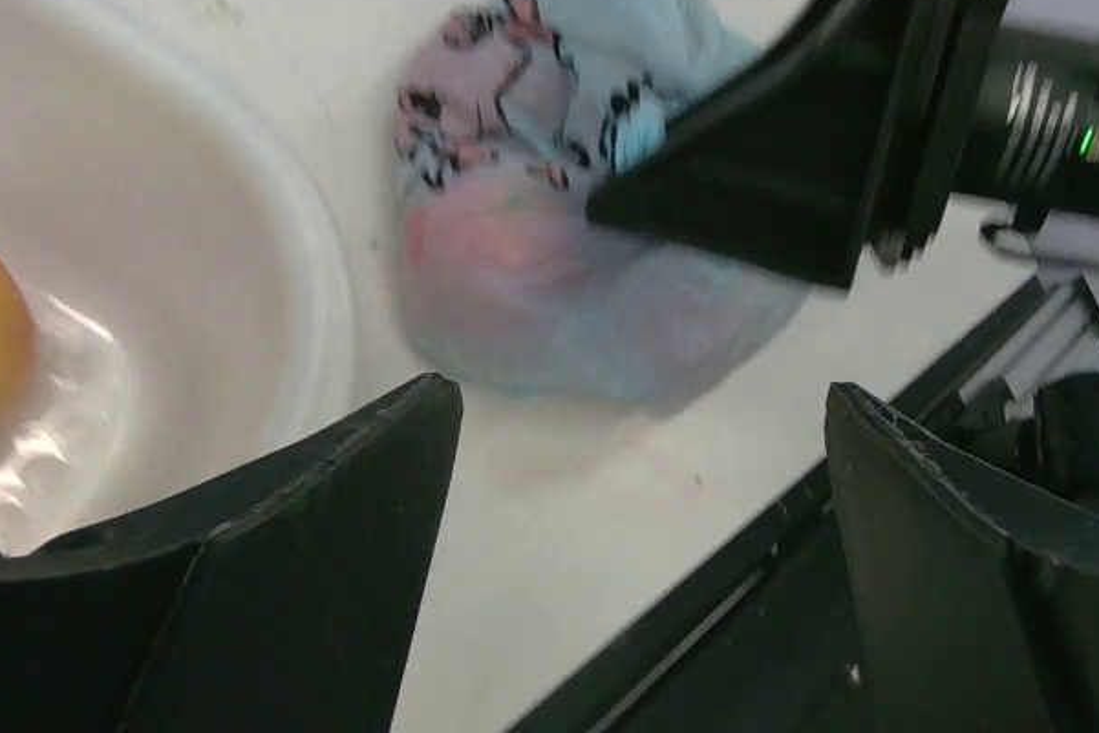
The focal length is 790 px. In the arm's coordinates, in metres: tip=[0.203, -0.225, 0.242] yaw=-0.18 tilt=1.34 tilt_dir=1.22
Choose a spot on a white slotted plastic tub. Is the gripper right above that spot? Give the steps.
White slotted plastic tub: pixel (74, 143)
Spot straight below the gripper: (326, 517)
Offset right in the image ≈ -0.109 m
Offset up in the image ≈ 0.089 m
Image right, in the arm's axes = (cos(yaw), sin(yaw)) = (cos(-0.18), sin(-0.18)) = (0.984, -0.179)
Image up, in the arm's axes = (-sin(yaw), cos(yaw)) = (0.179, 0.984)
Move = offset right · image right + offset up · image up = -0.109 · (0.984, -0.179) + 0.089 · (0.179, 0.984) = (-0.091, 0.107) m
Target = tip + move = (0.203, -0.225) + (-0.091, 0.107) = (0.112, -0.118) m
Distance to move = √((-0.091)² + 0.107²) = 0.140 m
Lined up (within 0.02 m)? 0.140 ≥ 0.02, so no
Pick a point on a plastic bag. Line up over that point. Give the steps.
Plastic bag: pixel (558, 308)
Spot straight below the gripper: (326, 517)
Offset right in the image ≈ 0.064 m
Offset up in the image ≈ 0.086 m
Image right, in the arm's axes = (cos(yaw), sin(yaw)) = (cos(-0.18), sin(-0.18)) = (0.984, -0.179)
Image up, in the arm's axes = (-sin(yaw), cos(yaw)) = (0.179, 0.984)
Move = offset right · image right + offset up · image up = 0.064 · (0.984, -0.179) + 0.086 · (0.179, 0.984) = (0.078, 0.073) m
Target = tip + move = (0.203, -0.225) + (0.078, 0.073) = (0.281, -0.152) m
Distance to move = √(0.078² + 0.073²) = 0.107 m
Lined up before moving (within 0.02 m)? 0.107 ≥ 0.02, so no
